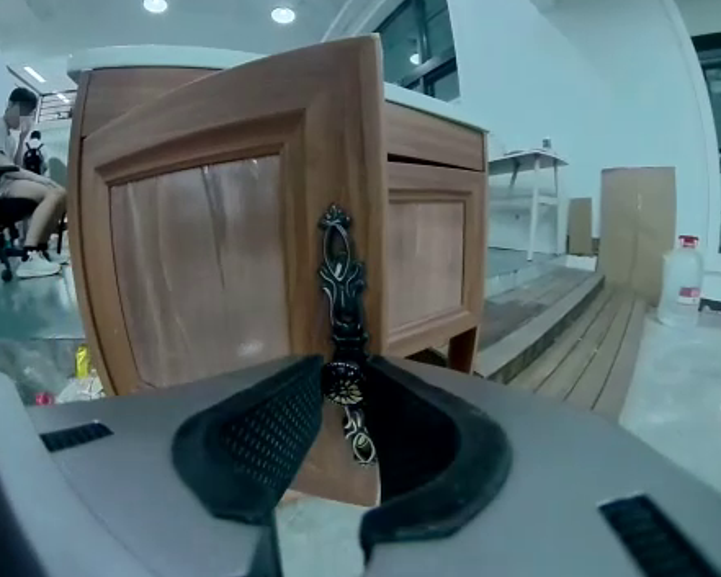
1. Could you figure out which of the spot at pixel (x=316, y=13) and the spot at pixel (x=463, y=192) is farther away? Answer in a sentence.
Of the two, the spot at pixel (x=316, y=13) and the spot at pixel (x=463, y=192), the farther is the spot at pixel (x=316, y=13).
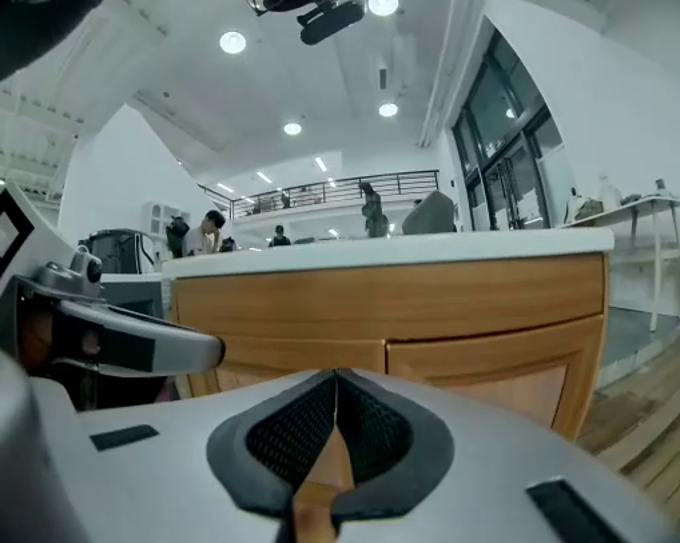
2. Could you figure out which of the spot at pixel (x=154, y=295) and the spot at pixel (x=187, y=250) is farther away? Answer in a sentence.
Of the two, the spot at pixel (x=154, y=295) and the spot at pixel (x=187, y=250), the farther is the spot at pixel (x=187, y=250).
